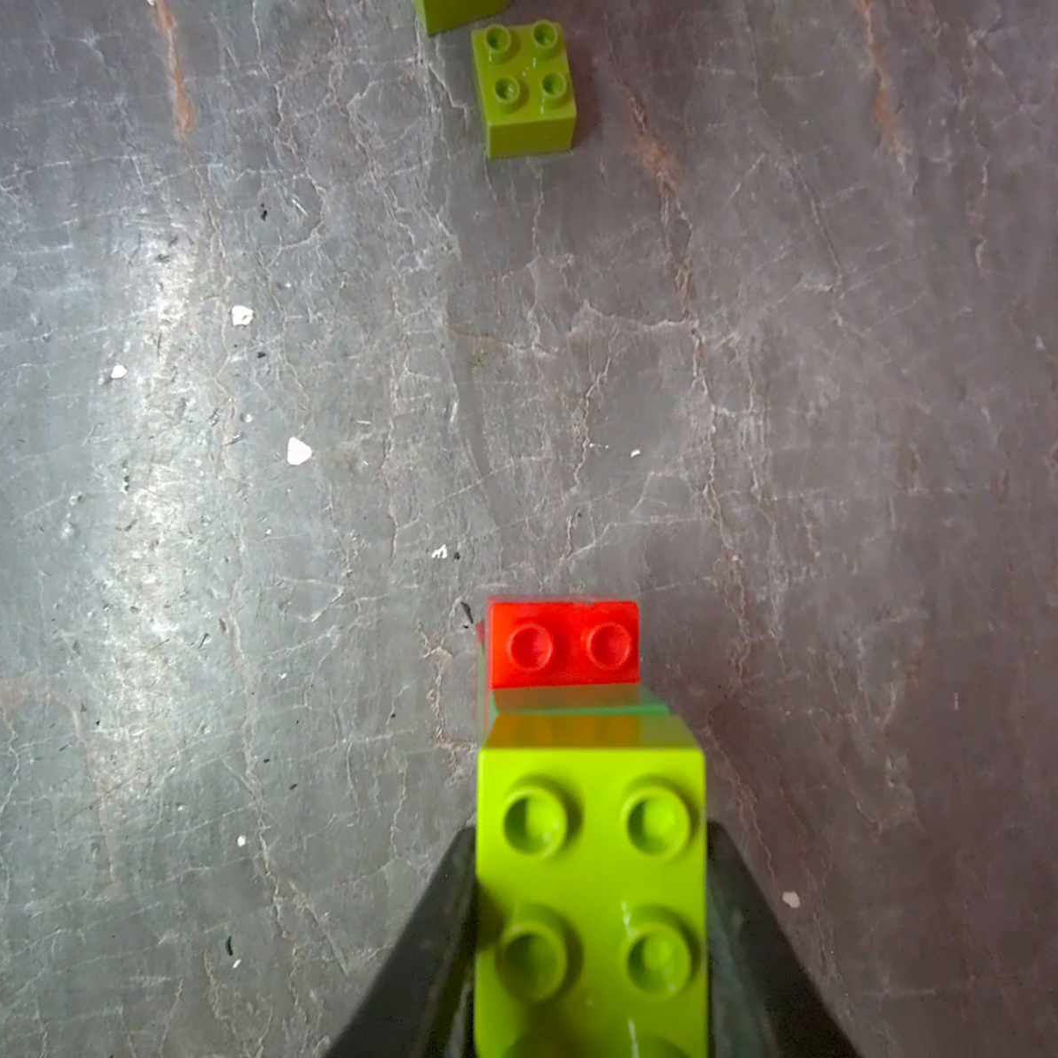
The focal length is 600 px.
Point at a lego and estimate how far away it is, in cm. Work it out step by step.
Location: (524, 78)
Edge pixels: (479, 94), (572, 82)
Apparent span = √((572 - 479)² + (94 - 82)²) = 94 px
Real span ≈ 3.2 cm
Depth = focal length × real span / apparent span = 600 × 3.2 / 94 = 20.4 cm
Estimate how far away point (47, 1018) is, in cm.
19.5
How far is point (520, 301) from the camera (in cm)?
22.1
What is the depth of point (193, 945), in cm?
20.1
